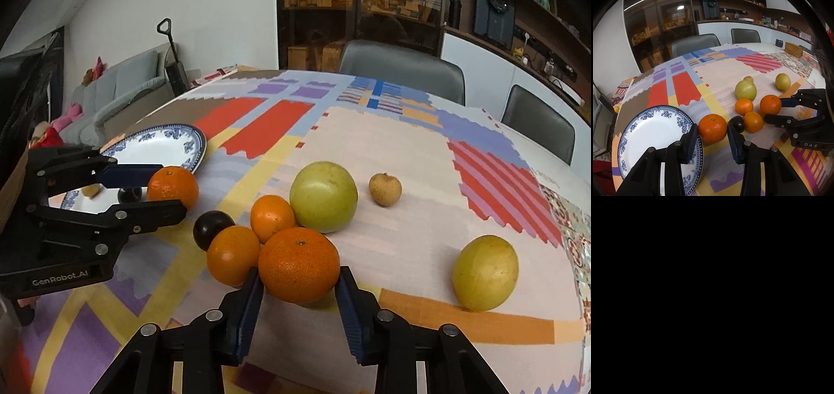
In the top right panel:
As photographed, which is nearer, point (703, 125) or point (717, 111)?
point (703, 125)

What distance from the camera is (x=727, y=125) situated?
0.118 m

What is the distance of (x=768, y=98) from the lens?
0.135 m

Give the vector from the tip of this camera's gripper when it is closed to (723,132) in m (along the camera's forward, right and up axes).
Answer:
(-0.025, 0.013, -0.001)

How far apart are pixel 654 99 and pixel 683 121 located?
14.7 cm

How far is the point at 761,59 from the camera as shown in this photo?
362 millimetres

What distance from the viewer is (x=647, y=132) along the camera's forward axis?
15.9 centimetres

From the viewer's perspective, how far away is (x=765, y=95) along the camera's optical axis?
0.666 feet

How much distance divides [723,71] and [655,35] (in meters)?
1.122

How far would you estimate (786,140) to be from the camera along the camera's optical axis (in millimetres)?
119

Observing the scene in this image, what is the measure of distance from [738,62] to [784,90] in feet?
0.715

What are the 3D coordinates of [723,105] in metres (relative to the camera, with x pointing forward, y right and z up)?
(0.196, 0.022, -0.005)

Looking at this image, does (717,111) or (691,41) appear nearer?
(717,111)

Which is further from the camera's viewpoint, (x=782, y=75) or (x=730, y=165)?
(x=782, y=75)

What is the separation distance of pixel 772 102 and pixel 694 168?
6.14 inches

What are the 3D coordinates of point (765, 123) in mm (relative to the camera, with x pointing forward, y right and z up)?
(152, 100, -40)

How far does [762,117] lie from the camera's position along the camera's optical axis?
0.164 meters

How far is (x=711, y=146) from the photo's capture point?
0.455 feet

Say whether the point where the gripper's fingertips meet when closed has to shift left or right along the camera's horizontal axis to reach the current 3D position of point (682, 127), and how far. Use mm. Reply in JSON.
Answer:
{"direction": "left", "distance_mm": 54}

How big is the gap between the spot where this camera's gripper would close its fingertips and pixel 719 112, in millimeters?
58

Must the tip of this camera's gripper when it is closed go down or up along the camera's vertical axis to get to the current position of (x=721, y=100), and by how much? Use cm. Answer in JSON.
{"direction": "up", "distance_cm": 4.0}

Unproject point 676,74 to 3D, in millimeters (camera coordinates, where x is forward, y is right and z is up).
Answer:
(323, -135, 105)

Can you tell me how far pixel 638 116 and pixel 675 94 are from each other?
12.2 cm

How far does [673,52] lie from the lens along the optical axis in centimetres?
51.1

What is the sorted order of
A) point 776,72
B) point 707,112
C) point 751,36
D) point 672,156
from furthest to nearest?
1. point 751,36
2. point 776,72
3. point 707,112
4. point 672,156

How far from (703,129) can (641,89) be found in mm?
356

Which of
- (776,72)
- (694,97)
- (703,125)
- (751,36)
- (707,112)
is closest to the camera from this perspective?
(703,125)
